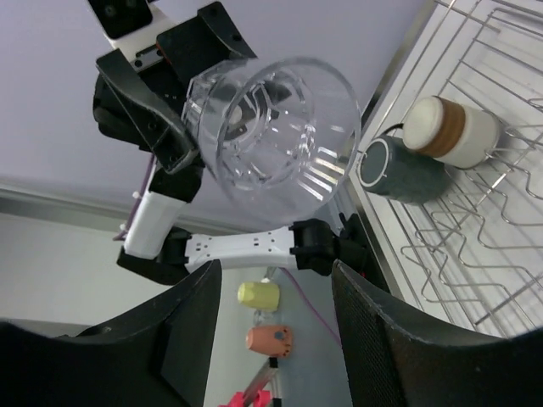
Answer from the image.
camera range to the point at 15,313: 214.5 centimeters.
distance from camera to the point at 373,333: 7.9 centimeters.
the point at 393,142 compared to the point at 219,256, nearer: The point at 393,142.
range the point at 343,290 to the point at 393,142: 37.2 centimeters.
the point at 92,320 camera range: 229.1 centimeters.
the point at 343,290 depth from viewpoint: 11.7 centimeters.
the point at 53,245 z distance from camera: 263.6 centimeters.
